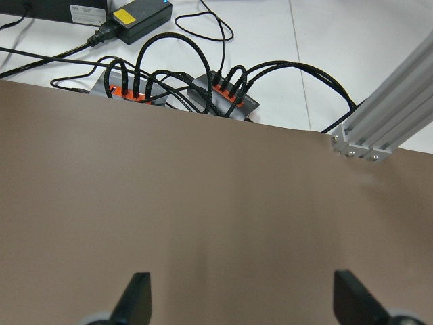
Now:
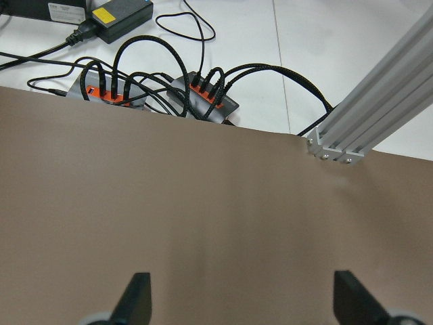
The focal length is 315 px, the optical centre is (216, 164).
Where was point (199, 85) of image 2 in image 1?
[220, 84]
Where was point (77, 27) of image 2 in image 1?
[98, 28]
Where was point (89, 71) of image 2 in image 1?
[112, 70]
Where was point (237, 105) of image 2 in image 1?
[257, 105]
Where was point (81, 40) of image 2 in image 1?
[102, 41]
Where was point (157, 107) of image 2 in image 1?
[179, 106]
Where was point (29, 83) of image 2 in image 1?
[52, 83]
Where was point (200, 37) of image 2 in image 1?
[220, 36]
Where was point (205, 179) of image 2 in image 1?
[229, 176]
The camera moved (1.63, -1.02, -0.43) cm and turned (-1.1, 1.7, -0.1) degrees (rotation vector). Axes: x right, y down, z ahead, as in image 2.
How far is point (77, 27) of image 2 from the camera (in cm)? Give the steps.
In image 1: (98, 28)
Lens distortion: small
Corrected for the turn = (98, 28) rotated by (1.1, -1.7, 0.1) degrees = (86, 19)
Disparity in x = 86 - 77 = 9 px, too small to triangulate
Depth by eye ≈ 49.8 cm
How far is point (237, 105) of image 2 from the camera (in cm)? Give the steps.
In image 1: (257, 105)
Lens distortion: small
Corrected for the turn = (257, 105) rotated by (1.1, -1.7, 0.1) degrees = (248, 99)
Disparity in x = 248 - 237 = 11 px
Pixels from centre = 248 - 216 = 32 px
Depth = (focal length × move right - pixels from centre × move ahead) / disparity = (315 × 1.63 - 32 × (-0.43)) / 11 = (513.45 - (-13.76)) / 11 = 527.21 / 11 = 47.9 cm
